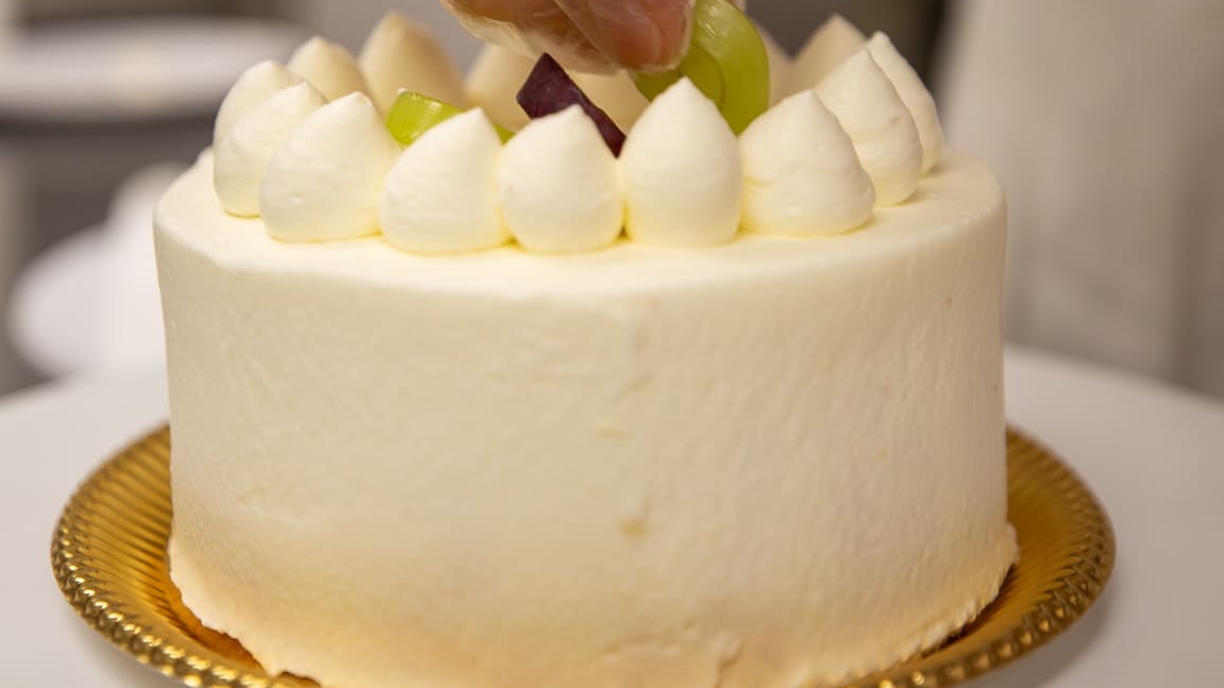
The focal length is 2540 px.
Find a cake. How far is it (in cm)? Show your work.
Pixel: (584, 382)
Edges: (169, 369), (999, 395)
Size in pixels = √((999 − 169)² + (395 − 369)²) = 830 px
True size ≈ 12.9 cm
Distance from the camera = focal length × true size / size in pixels = 2540 × 12.9 / 830 = 39.5 cm
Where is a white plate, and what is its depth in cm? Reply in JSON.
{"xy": [114, 69], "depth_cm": 98.1}
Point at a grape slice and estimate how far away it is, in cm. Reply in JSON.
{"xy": [720, 61], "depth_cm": 42.7}
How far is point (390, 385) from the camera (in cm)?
39.0
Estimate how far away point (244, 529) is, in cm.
41.0
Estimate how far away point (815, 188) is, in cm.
40.3
